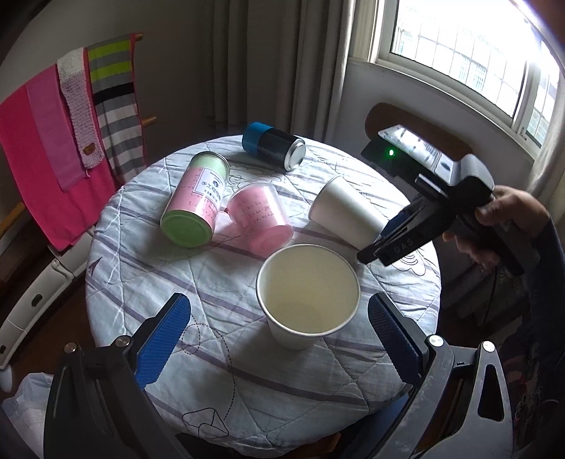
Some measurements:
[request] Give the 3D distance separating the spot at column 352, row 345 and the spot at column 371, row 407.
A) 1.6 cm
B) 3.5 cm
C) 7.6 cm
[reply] C
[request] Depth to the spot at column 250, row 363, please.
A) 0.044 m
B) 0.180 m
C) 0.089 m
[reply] B
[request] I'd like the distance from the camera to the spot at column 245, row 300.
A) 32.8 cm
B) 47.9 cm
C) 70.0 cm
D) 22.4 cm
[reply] D
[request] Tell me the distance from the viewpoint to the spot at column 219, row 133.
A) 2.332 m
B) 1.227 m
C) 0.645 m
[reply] B
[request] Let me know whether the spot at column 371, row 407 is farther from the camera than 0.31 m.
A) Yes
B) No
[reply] B
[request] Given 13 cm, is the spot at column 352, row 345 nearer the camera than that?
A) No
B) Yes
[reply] A
